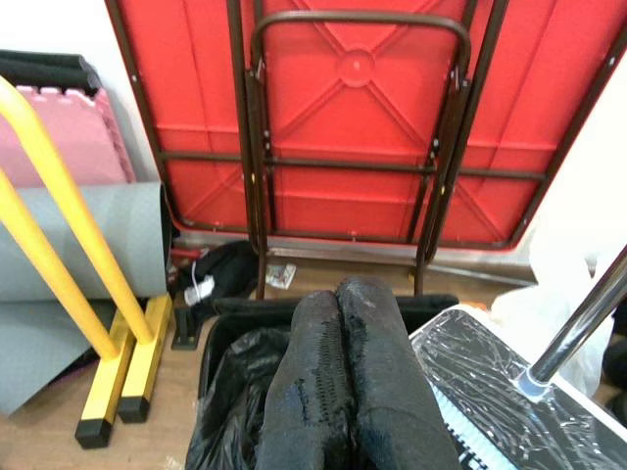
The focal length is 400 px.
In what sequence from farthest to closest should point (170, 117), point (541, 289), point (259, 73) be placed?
point (541, 289) > point (170, 117) > point (259, 73)

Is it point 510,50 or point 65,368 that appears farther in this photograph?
point 65,368

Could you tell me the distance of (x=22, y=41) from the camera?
0.820 metres

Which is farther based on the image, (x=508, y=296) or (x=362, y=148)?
(x=508, y=296)

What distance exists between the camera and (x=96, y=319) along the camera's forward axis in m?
0.854

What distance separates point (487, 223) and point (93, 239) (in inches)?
33.67

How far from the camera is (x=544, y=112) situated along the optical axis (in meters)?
0.766

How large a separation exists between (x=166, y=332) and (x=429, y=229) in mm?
724

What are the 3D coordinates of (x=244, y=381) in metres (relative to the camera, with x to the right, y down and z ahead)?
(-0.134, 0.264, 0.704)

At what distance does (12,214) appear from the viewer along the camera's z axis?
63.4 centimetres

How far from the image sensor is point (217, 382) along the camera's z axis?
0.678 m

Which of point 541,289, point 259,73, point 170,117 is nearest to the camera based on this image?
point 259,73

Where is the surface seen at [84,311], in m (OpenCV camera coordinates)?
(-0.486, 0.163, 0.817)

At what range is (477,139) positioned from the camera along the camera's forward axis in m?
0.815

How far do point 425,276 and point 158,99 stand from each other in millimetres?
848

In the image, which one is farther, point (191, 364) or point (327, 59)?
point (191, 364)

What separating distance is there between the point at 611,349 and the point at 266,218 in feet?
2.807

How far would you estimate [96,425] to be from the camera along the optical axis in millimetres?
839

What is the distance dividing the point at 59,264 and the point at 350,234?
0.627 metres

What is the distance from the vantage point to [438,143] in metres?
0.799

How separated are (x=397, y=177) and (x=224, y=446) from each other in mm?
616

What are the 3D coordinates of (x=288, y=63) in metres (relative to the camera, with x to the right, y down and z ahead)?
(-0.057, -0.310, 0.725)

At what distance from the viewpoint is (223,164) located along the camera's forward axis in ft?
2.946
